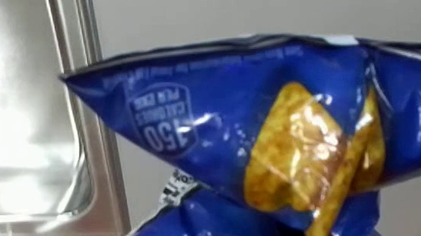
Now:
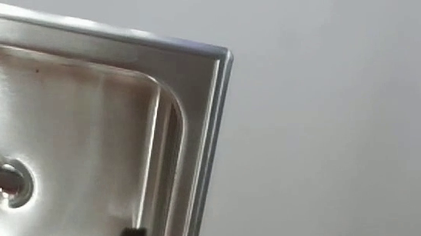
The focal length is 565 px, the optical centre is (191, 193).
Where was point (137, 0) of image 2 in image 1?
out of view
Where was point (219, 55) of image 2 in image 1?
out of view
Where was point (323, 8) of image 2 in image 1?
out of view
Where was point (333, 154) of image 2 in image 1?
out of view
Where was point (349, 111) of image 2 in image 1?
out of view
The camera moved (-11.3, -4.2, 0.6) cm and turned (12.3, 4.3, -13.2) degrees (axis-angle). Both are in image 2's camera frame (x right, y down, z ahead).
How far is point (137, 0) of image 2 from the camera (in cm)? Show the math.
Match in image 1: out of view, so can't triangulate
Depth by eye ≈ 48.8 cm
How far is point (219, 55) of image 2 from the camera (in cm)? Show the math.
Match in image 1: out of view, so can't triangulate
Depth by eye ≈ 48.5 cm
